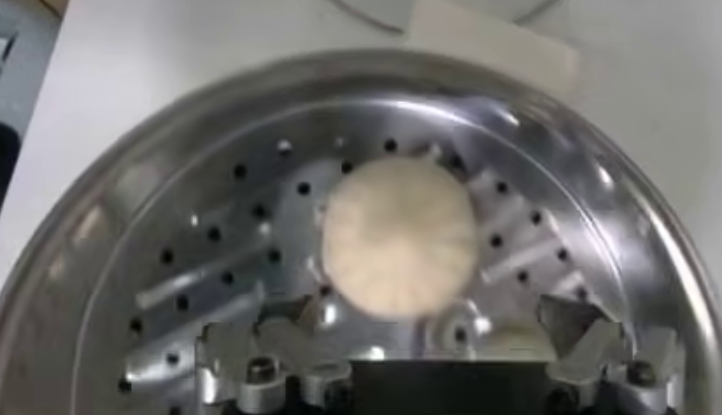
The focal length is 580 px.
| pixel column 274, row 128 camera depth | 289 mm |
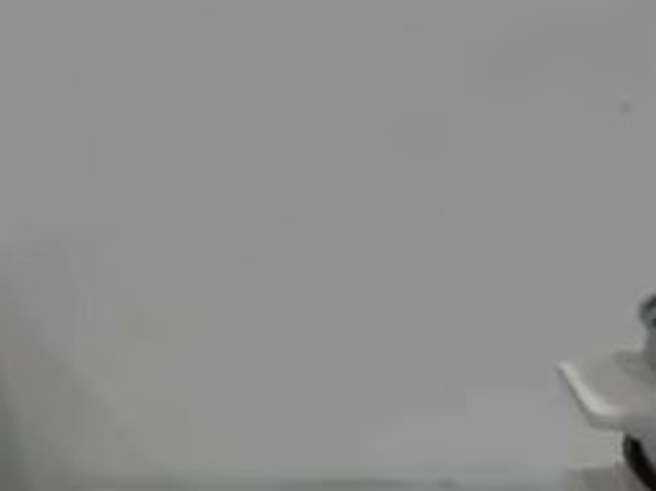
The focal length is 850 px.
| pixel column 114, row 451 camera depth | 768 mm |
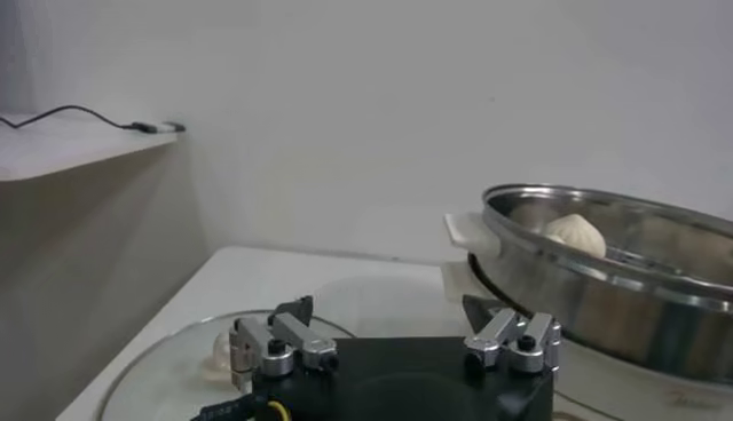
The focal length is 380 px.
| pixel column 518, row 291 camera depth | 334 mm |
